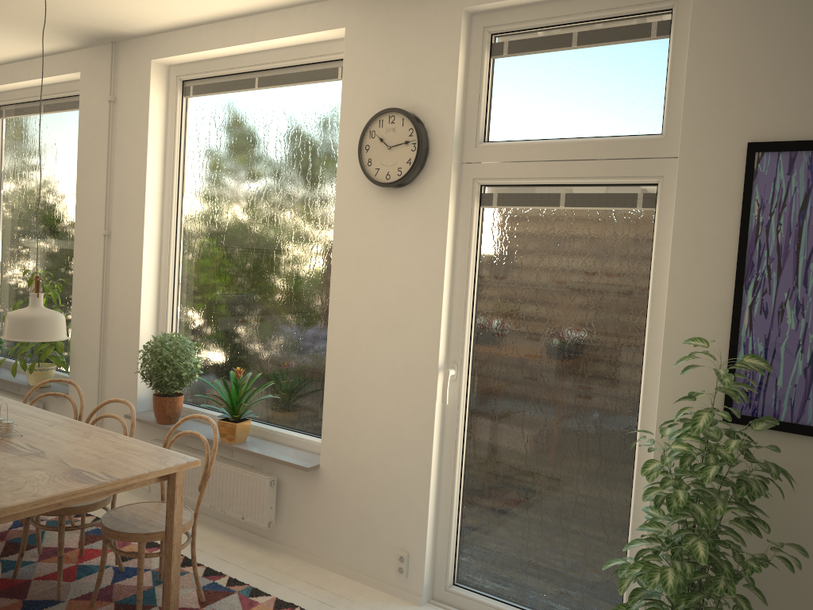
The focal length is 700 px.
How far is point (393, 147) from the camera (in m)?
3.284
